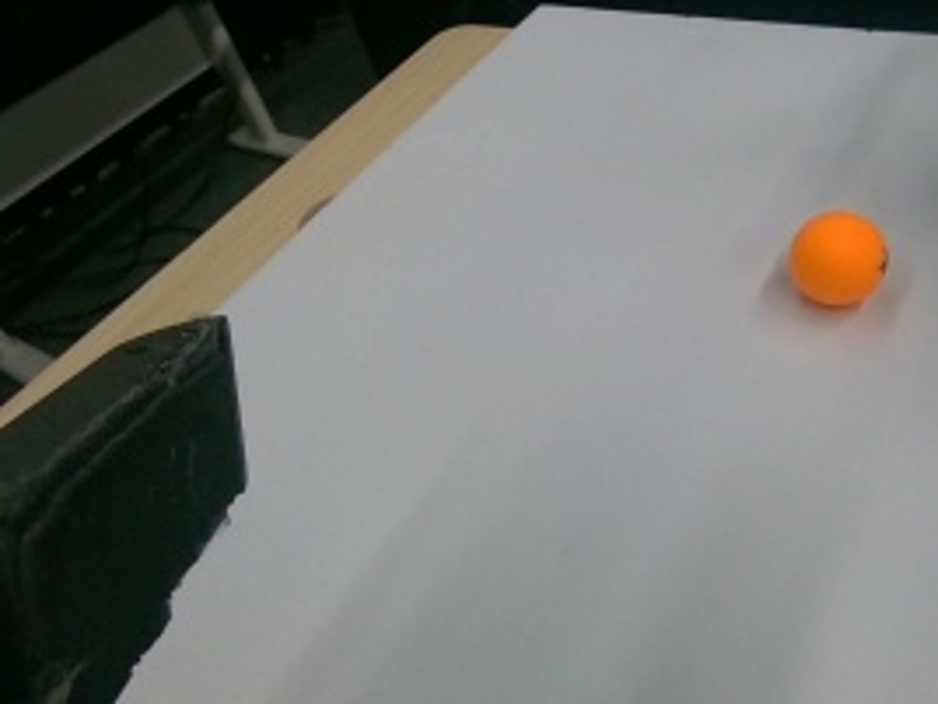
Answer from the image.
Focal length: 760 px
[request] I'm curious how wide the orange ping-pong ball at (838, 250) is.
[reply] 3.9 cm
